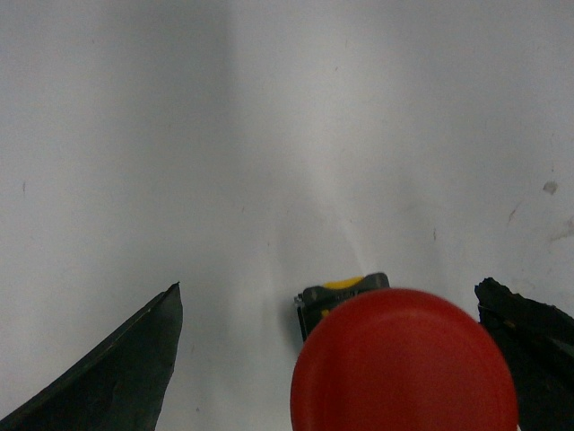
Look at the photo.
Give me the direct distance from the point at x=337, y=215 to the red mushroom-cap push button @ x=404, y=368.
Answer:
A straight line from the point at x=337, y=215 to the red mushroom-cap push button @ x=404, y=368 would be 78 mm long.
Give me the direct distance from the point at x=65, y=190 to the point at x=555, y=101.
Answer:
A straight line from the point at x=65, y=190 to the point at x=555, y=101 would be 197 mm long.
Give me the direct distance from the point at x=399, y=69 to the point at x=141, y=356.
Answer:
A straight line from the point at x=399, y=69 to the point at x=141, y=356 would be 139 mm long.
Give me the direct distance from the point at x=308, y=270 to the point at x=29, y=316.
Answer:
A straight line from the point at x=308, y=270 to the point at x=29, y=316 would be 102 mm long.
I need to know if the red mushroom-cap push button @ x=404, y=368 is closer than 90 mm to the camera.
Answer:
yes
